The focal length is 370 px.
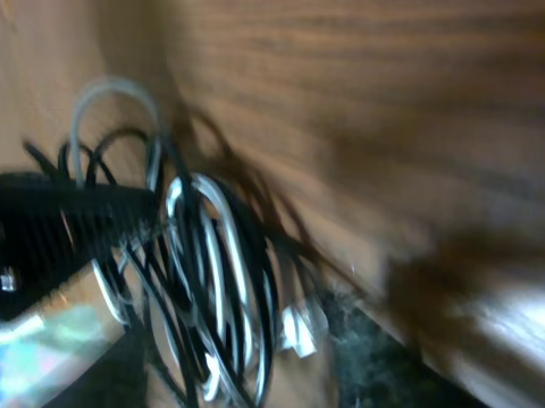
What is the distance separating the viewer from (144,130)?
20.7 centimetres

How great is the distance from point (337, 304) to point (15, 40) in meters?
0.728

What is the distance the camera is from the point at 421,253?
3.44 inches

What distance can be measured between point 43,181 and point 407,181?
14.0 cm

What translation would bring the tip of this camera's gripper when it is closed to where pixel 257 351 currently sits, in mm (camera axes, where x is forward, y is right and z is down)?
(44, 4, 21)

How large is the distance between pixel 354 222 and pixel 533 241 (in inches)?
1.56

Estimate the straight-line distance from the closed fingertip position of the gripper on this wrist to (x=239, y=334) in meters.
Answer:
0.046

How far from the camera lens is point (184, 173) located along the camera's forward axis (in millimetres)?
151

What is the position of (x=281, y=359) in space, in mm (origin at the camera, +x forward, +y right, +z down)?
(155, 3, 65)

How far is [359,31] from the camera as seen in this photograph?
83mm

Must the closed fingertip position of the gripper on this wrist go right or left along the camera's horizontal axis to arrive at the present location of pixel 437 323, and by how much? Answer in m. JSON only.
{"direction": "right", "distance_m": 0.048}

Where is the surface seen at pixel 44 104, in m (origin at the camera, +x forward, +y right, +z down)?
(0.506, -0.333, -0.146)

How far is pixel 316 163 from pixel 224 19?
0.191ft

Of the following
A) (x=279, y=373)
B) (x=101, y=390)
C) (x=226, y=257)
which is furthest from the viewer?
(x=279, y=373)

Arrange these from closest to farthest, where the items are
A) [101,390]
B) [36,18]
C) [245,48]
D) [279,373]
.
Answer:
[101,390] → [245,48] → [279,373] → [36,18]

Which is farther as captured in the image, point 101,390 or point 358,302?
point 358,302

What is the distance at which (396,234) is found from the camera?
9.1 cm

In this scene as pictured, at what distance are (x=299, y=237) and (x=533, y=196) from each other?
0.067 meters

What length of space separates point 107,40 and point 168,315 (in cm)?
16.7

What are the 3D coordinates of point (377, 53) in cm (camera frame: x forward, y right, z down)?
(8.1, 2.2, -3.2)

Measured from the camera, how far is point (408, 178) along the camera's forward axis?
0.085 metres

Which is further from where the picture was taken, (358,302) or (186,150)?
(186,150)

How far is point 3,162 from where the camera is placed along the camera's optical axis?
0.666m

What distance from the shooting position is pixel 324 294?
120 millimetres

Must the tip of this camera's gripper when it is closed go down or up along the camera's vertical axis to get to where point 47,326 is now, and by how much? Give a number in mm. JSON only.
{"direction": "down", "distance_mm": 264}

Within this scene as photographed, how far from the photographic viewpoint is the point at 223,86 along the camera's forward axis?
0.428 feet

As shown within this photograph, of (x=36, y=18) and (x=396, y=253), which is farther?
(x=36, y=18)
